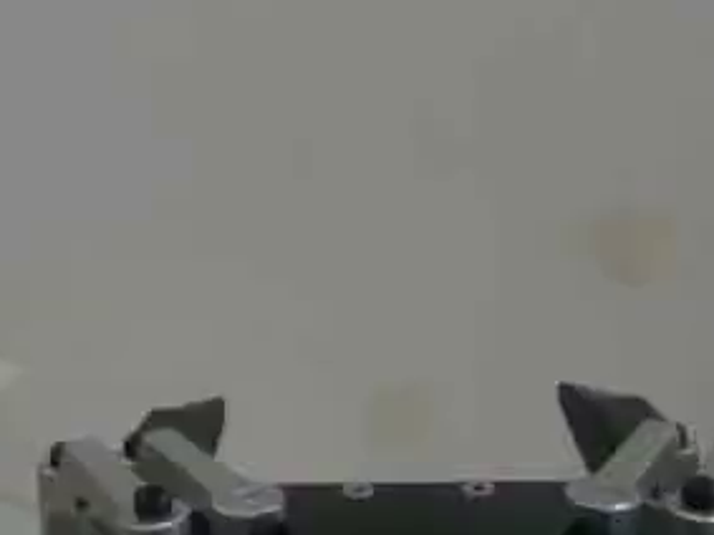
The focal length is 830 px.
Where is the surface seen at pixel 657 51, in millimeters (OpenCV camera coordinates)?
(239, -172, 644)

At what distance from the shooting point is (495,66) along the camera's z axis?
0.654 m

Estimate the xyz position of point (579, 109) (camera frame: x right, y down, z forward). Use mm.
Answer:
(179, -127, 654)

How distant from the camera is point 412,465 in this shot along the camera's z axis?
0.696 meters

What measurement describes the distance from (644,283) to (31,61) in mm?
542

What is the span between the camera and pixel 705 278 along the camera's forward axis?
66.6 centimetres

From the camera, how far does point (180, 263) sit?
0.693 metres

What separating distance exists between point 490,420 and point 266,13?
0.381 metres

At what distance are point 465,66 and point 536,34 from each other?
62 millimetres

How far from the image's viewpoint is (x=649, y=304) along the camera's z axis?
26.41 inches

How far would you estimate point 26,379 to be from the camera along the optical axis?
71.4 cm

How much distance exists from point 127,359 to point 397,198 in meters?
0.266

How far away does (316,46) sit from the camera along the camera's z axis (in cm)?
66.2

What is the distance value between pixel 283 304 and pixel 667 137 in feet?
1.113

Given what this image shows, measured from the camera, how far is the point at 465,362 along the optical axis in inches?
26.96

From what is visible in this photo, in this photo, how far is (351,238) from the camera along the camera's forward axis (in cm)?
68.0

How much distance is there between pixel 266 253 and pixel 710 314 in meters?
0.366

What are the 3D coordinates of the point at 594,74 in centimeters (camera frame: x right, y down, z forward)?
(19.0, -15.5, 64.9)
